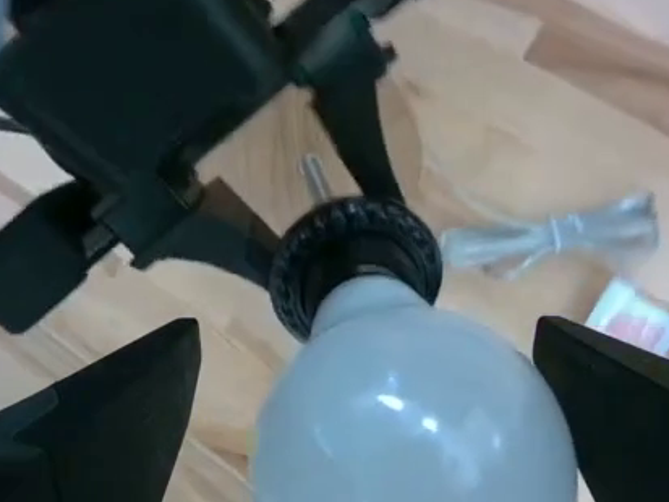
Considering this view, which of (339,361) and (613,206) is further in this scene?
(613,206)

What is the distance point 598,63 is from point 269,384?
0.325m

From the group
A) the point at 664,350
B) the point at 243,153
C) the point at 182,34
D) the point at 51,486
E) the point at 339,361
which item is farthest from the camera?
the point at 243,153

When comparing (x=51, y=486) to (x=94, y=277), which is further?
(x=94, y=277)

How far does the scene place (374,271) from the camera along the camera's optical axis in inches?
5.60

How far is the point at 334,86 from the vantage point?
16.4 centimetres

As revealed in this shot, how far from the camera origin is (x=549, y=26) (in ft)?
1.153

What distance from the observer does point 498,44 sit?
1.183 feet

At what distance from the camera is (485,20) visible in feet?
1.187

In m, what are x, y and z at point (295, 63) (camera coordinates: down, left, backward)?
(-0.056, 0.012, -0.159)

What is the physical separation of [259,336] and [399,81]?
0.217m

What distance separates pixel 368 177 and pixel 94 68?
9.3cm

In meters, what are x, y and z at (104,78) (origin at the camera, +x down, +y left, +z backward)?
(-0.037, 0.050, -0.115)

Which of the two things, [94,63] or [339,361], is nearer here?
[339,361]

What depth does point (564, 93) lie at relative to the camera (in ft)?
1.151

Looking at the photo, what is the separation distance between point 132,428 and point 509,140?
336 mm

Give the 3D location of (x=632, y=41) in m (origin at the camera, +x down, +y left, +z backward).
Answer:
(-0.135, -0.192, -0.339)

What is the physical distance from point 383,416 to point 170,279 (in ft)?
1.246

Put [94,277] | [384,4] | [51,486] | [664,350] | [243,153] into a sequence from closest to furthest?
[51,486] → [384,4] → [664,350] → [243,153] → [94,277]

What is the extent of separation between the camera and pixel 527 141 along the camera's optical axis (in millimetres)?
358

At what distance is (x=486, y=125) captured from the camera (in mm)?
365

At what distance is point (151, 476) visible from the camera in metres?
0.085

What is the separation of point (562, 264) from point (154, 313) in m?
0.316
